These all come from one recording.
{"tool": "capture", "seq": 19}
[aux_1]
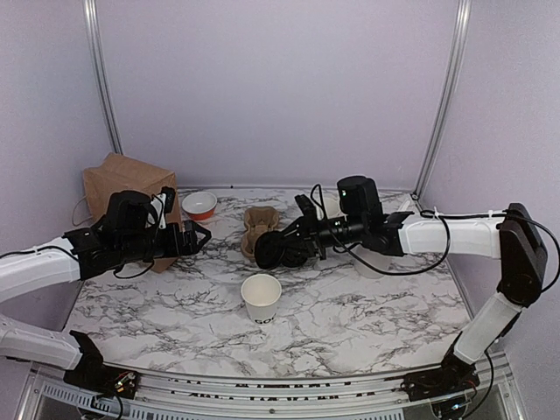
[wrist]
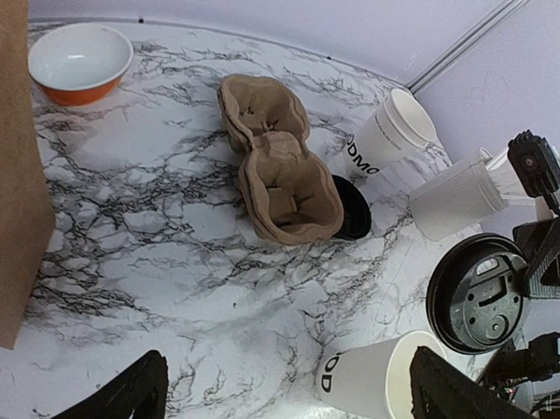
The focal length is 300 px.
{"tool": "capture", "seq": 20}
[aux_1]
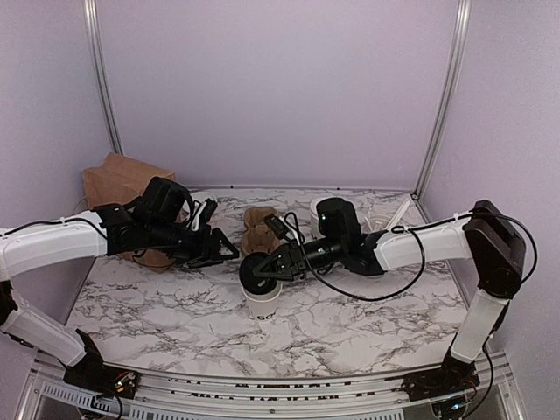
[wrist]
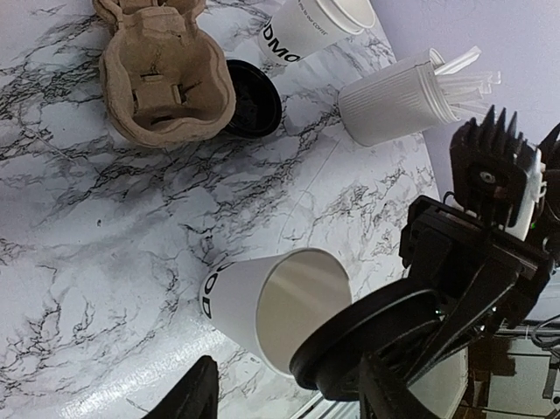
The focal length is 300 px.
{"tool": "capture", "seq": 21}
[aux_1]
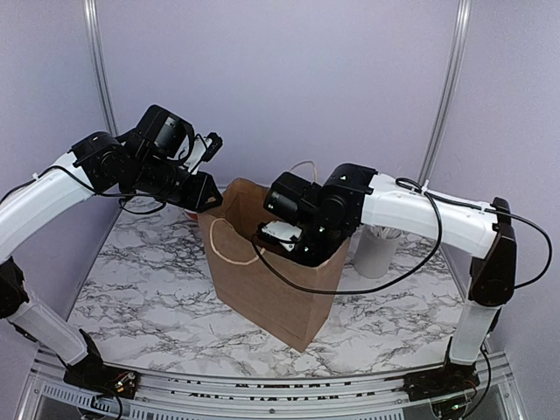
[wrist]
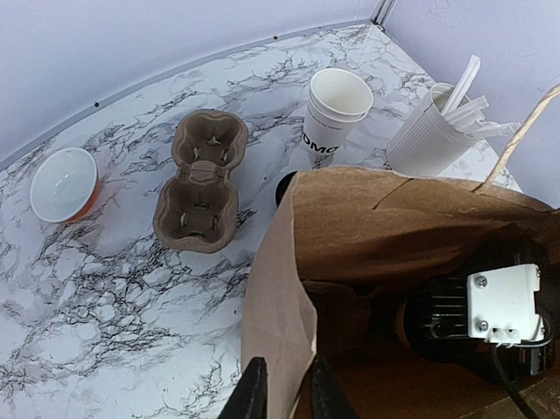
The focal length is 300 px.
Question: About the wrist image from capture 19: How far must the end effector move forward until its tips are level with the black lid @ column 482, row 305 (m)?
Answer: ~0.061 meters

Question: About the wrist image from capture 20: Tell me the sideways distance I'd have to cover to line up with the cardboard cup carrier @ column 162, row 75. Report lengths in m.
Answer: 0.110 meters to the left

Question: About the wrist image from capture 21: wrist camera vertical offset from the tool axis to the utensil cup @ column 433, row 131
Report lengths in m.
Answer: 0.041 meters up

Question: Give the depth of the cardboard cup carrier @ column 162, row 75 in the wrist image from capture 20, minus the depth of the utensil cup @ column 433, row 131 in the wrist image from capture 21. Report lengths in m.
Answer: -0.147 meters

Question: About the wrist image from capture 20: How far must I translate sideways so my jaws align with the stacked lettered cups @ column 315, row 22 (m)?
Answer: 0.029 meters to the right

